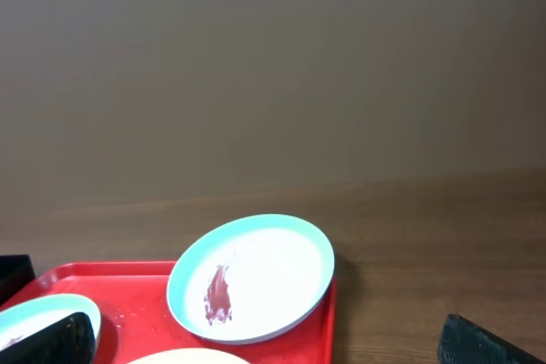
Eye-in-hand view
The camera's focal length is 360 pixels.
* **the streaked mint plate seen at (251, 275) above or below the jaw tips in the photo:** above
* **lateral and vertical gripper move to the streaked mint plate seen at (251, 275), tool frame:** left: 1.9cm, down: 17.3cm
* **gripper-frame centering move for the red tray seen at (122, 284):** left: 18.4cm, down: 21.6cm
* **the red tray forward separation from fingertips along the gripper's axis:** 29.4cm
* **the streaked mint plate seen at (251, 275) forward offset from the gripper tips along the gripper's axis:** 25.6cm
